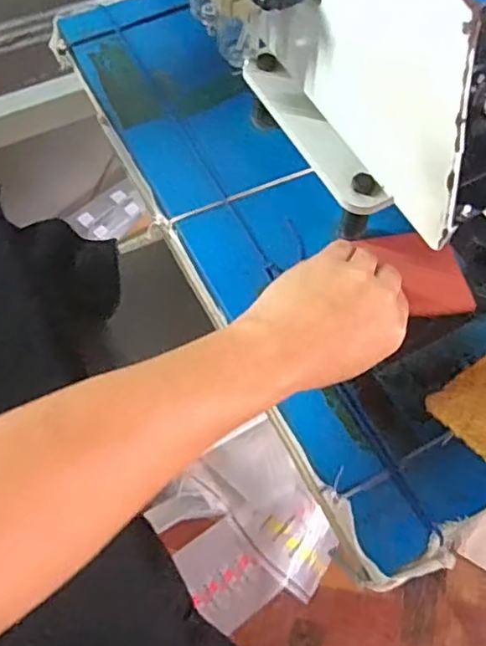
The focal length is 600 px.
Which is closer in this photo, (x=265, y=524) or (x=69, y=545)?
(x=69, y=545)

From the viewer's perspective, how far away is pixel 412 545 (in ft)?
1.306

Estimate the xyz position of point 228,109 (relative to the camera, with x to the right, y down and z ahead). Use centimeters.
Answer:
(-1.4, -20.9, 56.7)

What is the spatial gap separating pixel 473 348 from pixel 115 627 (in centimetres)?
35.9

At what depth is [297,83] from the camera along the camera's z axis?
0.448m

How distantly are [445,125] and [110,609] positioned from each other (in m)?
0.449

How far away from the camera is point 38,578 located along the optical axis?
281 mm

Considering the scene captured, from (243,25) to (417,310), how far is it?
0.255 meters

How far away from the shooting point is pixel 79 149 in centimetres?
121.3

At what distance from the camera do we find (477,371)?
0.404 metres

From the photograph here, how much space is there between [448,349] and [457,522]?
0.122 m

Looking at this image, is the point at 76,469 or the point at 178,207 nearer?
the point at 76,469

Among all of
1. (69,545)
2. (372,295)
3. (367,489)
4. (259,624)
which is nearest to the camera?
(69,545)

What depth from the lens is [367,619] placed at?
4.210ft

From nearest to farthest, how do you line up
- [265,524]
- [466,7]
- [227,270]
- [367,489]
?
[466,7]
[367,489]
[227,270]
[265,524]

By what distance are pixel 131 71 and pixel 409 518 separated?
0.482 m

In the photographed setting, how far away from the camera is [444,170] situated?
1.072 ft

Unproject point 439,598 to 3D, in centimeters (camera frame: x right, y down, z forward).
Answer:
(41.7, 57.1, 131.5)

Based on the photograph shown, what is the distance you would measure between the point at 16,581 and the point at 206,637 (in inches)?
12.35

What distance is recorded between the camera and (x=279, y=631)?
1296 mm

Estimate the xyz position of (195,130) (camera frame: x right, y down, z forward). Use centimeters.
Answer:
(-4.4, -18.4, 56.0)

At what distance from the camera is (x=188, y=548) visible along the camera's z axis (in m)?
1.062
